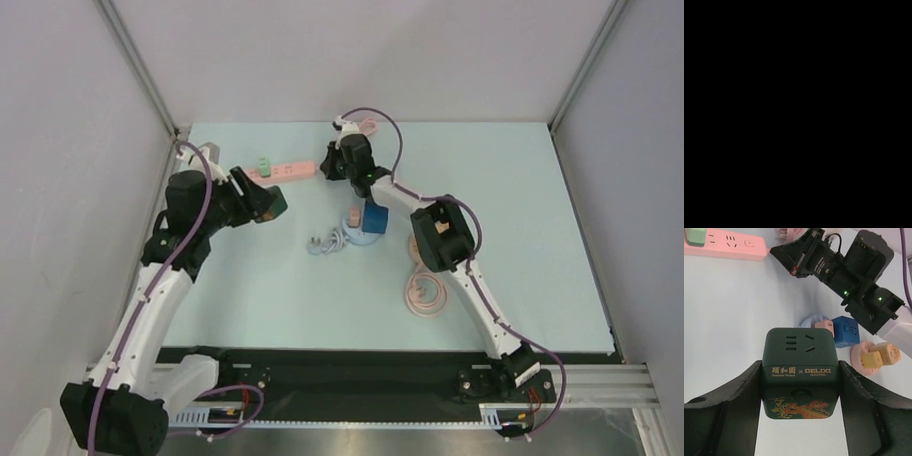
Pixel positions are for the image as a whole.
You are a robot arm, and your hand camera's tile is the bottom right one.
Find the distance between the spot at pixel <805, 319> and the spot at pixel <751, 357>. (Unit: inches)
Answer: Approx. 6.4 in.
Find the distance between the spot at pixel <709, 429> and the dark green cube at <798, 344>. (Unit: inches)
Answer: Approx. 3.5 in.
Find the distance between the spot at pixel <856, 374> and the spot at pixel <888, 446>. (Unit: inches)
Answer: Approx. 2.0 in.
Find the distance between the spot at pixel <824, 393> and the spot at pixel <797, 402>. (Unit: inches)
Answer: Approx. 0.8 in.
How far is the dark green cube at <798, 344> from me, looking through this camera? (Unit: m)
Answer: Approx. 0.137 m.
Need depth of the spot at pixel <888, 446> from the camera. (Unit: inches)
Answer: Approx. 2.4 in.
